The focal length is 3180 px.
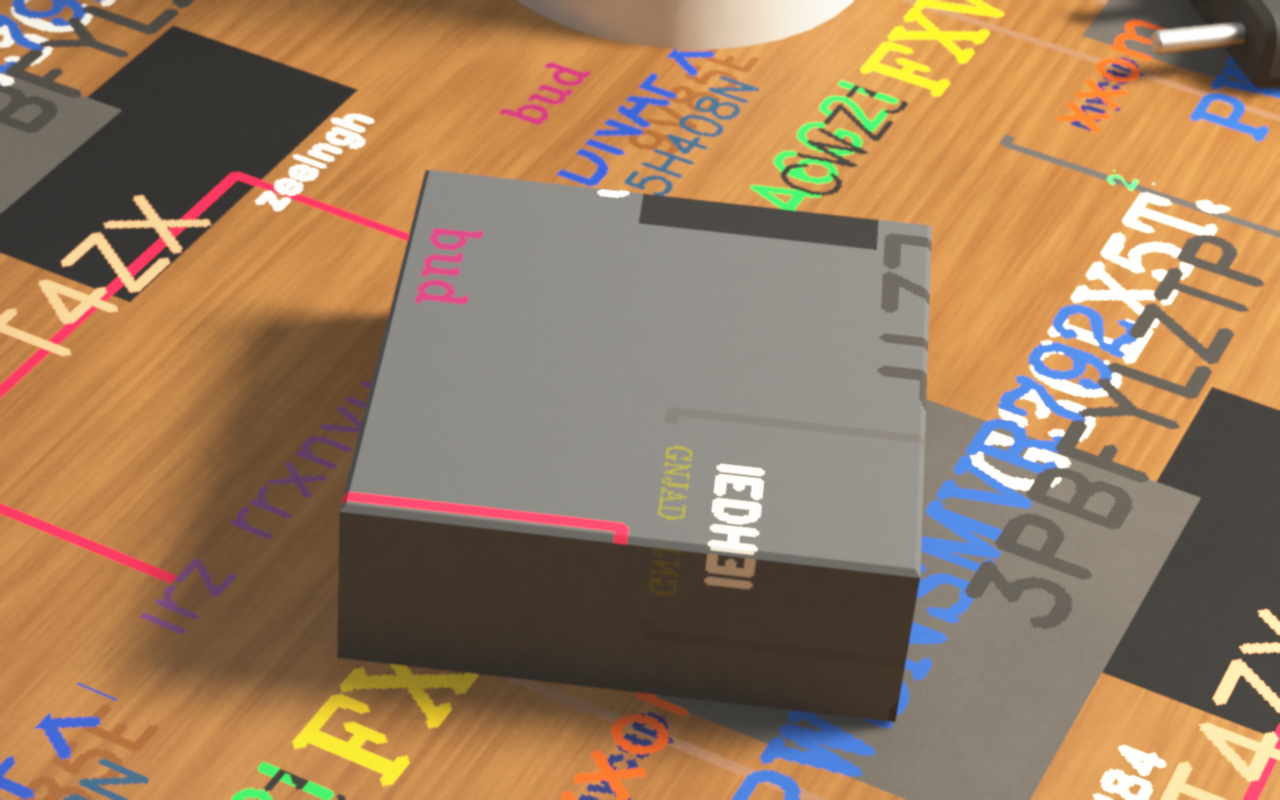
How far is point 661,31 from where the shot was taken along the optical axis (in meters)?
0.568

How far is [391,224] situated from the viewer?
524mm

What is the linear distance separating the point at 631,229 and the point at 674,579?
0.071m

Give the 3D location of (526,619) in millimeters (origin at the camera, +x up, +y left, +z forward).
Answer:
(-30, 16, 435)

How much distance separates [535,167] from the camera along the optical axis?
1.769ft

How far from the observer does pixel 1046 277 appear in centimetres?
52.5

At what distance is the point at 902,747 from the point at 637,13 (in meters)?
0.177

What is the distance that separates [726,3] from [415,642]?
0.170 metres

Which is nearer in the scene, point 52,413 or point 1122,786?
point 1122,786

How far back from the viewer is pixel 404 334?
45.5 centimetres

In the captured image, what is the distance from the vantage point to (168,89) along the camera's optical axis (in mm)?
549

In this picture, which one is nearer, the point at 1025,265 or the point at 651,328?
the point at 651,328

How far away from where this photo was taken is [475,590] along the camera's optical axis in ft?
1.420

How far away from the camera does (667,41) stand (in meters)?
0.570

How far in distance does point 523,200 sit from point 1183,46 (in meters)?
0.147

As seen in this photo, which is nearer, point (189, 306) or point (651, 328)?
point (651, 328)

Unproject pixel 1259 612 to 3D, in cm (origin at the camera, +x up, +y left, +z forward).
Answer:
(-3.1, -9.0, 46.5)

